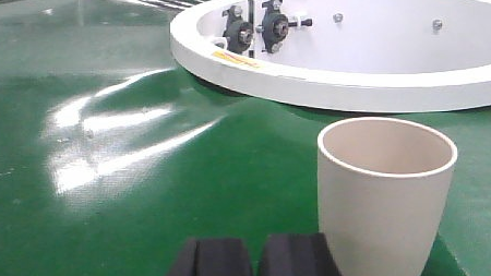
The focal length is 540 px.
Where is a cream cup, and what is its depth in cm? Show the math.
Pixel: (385, 206)
Edges: (319, 214), (442, 214)
Size in the image = 442 - 319 = 123 px
True size ≈ 6.9 cm
Distance = focal length · true size / size in the image = 540 · 6.9 / 123 = 30.3 cm
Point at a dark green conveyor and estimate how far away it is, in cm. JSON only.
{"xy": [59, 175], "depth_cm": 47.4}
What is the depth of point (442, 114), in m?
0.59
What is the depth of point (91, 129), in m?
0.56
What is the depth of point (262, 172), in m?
0.48
